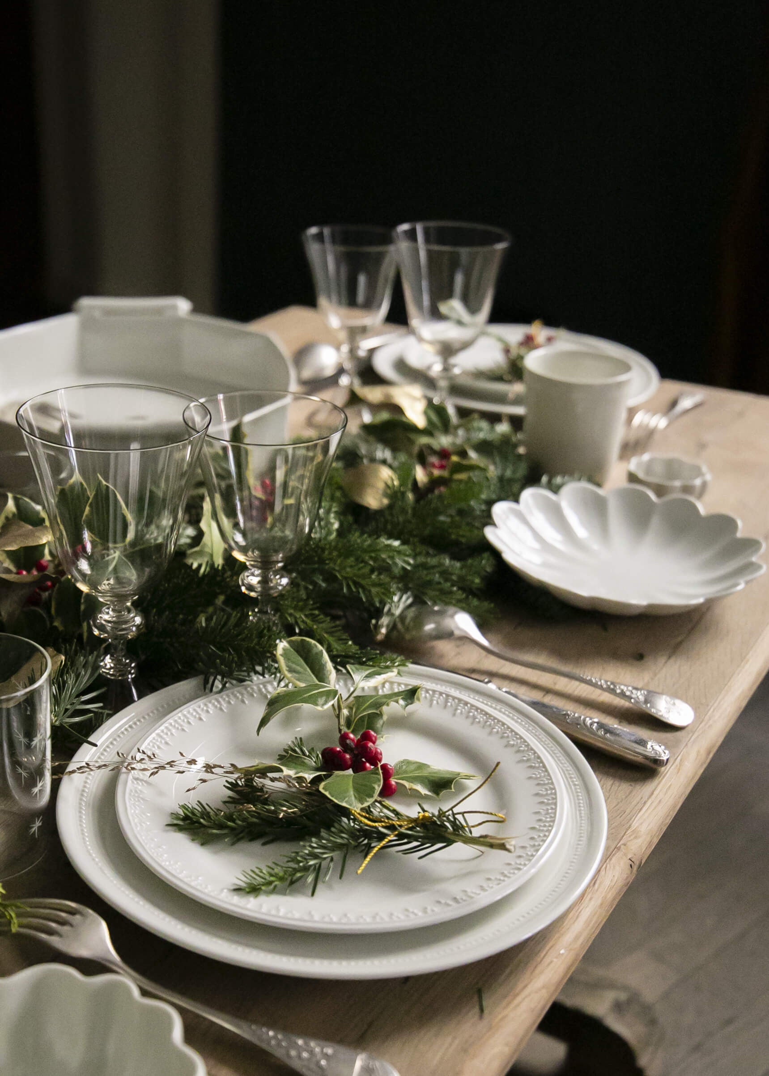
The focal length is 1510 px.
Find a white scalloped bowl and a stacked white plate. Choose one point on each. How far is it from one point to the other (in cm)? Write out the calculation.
White scalloped bowl: pixel (622, 549), depth ≈ 102.6 cm
Stacked white plate: pixel (389, 886), depth ≈ 69.1 cm
Offset in the image plane ≈ 22.0 cm
Depth offset = 102.6 − 69.1 = 33.5 cm
Distance = √(offset in the image plane² + depth offset²) = √(22.0² + 33.5²) = 40.1 cm
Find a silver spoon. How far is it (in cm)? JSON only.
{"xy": [469, 629], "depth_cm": 90.6}
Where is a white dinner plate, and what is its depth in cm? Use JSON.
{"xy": [319, 949], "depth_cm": 66.2}
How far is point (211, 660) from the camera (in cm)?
82.7
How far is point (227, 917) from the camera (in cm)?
67.7
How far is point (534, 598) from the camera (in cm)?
96.4
